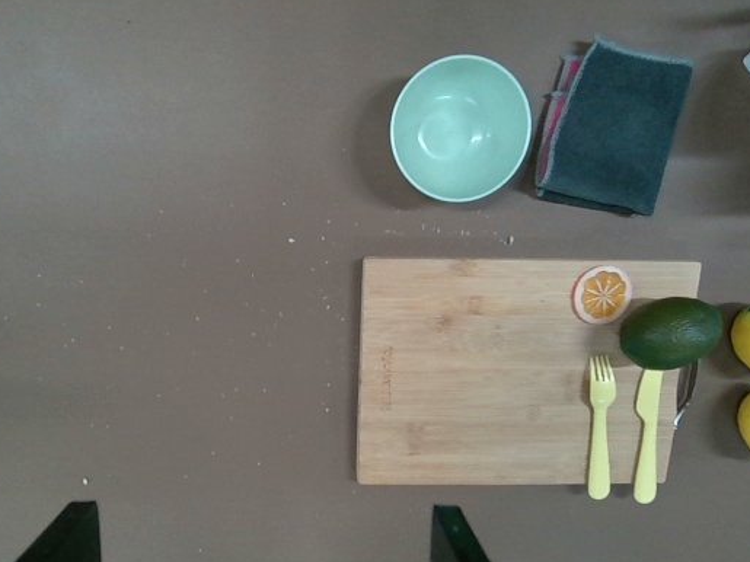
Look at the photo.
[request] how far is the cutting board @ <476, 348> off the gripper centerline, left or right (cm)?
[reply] Right by 18.2 cm
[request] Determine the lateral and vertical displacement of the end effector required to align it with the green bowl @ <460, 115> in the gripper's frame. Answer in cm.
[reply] Right by 15.3 cm; up by 19.8 cm
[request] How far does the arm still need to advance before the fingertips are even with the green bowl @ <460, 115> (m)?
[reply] 0.370 m
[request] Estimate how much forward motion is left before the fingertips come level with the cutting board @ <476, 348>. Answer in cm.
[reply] 39.2 cm
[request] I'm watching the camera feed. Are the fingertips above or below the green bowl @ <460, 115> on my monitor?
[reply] Below
